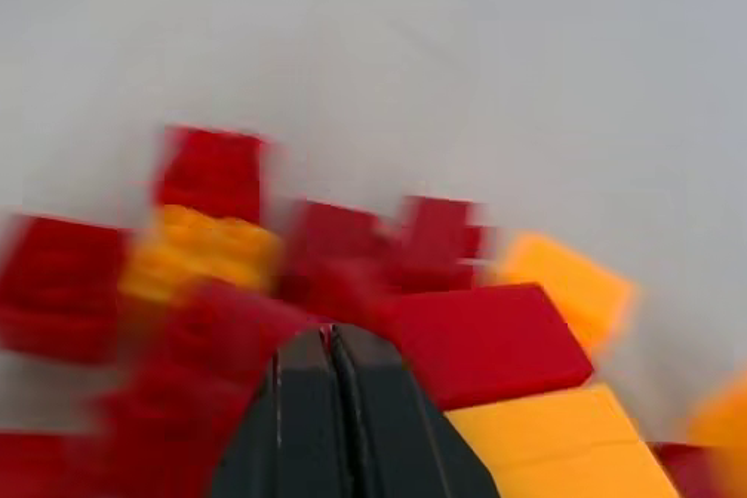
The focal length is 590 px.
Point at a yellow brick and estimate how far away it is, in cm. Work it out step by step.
Position in the image: (592, 295)
Endpoints: (505, 254), (621, 323)
Span in pixels = sqrt((621 - 505)^2 + (323 - 254)^2) = 135 px
Physical span: about 3.4 cm
Depth = focal length * physical span / span in pixels = 590 * 3.4 / 135 = 14.9 cm
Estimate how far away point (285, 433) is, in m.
0.064
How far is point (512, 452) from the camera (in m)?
0.098
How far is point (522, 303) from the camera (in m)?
0.126
